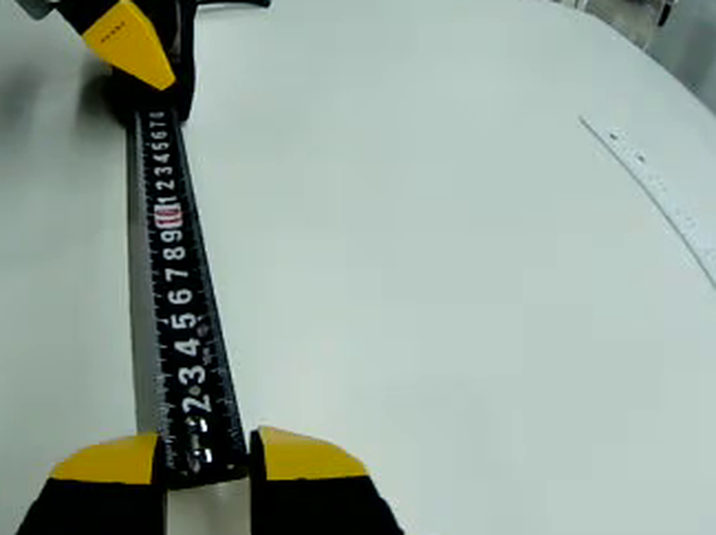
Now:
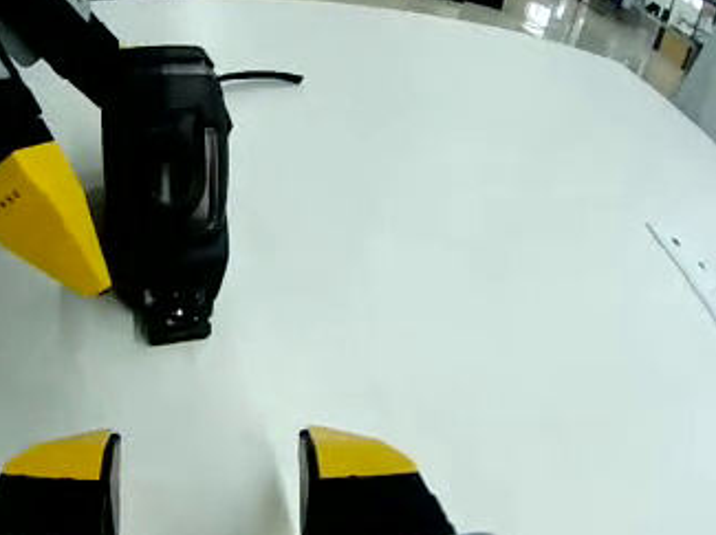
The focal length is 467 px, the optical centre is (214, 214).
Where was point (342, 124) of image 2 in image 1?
[300, 33]
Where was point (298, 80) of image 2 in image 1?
[267, 4]
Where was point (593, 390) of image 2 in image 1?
[507, 214]
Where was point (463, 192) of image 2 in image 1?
[398, 79]
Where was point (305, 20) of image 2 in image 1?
out of view
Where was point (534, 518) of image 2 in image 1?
[446, 288]
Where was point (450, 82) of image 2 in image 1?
[405, 12]
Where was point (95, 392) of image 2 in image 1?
[95, 177]
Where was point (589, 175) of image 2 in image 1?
[528, 82]
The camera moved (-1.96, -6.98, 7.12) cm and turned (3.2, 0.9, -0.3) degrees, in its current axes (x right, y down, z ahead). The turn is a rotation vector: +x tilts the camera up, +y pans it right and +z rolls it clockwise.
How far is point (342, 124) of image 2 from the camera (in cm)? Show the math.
In image 1: (300, 33)
Lens distortion: too large to triangulate
Depth by eye ≈ 30.7 cm
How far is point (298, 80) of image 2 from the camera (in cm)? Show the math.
In image 1: (267, 4)
Lens distortion: too large to triangulate
Depth by eye ≈ 34.6 cm
